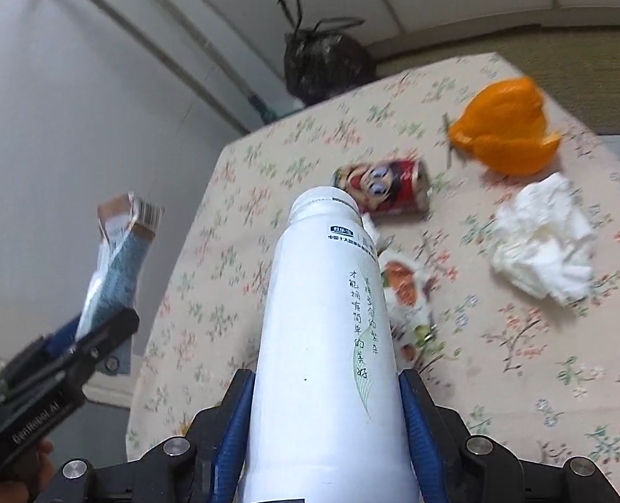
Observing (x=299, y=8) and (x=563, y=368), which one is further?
(x=299, y=8)

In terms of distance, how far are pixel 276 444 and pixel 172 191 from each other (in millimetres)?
686

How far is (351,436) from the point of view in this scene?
0.079 m

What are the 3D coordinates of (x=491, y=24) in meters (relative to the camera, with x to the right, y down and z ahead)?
(0.434, -0.577, 0.675)

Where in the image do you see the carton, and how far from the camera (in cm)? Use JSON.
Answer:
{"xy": [116, 261], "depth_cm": 19.6}

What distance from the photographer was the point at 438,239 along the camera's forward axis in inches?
12.40

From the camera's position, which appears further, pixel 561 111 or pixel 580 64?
pixel 580 64

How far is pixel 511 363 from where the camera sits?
0.234 m

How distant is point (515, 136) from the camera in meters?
0.275

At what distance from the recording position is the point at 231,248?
1.538 feet

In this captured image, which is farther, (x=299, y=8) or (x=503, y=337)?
(x=299, y=8)

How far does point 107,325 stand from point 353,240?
0.151 meters

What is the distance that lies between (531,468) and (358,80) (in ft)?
2.712

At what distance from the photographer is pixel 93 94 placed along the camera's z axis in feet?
1.741

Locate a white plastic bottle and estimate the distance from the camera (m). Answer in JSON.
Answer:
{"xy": [333, 359], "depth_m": 0.094}

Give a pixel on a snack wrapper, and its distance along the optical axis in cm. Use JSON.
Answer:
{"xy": [405, 292], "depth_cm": 29.6}

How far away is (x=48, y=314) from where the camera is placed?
45.2 centimetres

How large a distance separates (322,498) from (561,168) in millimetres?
337

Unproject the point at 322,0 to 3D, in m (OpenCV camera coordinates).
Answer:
(0.020, -0.620, 0.724)

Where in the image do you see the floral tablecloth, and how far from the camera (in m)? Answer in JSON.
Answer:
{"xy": [529, 370], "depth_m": 0.223}

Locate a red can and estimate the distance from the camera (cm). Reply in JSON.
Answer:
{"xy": [388, 186], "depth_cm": 31.6}

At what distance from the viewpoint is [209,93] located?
0.674 m
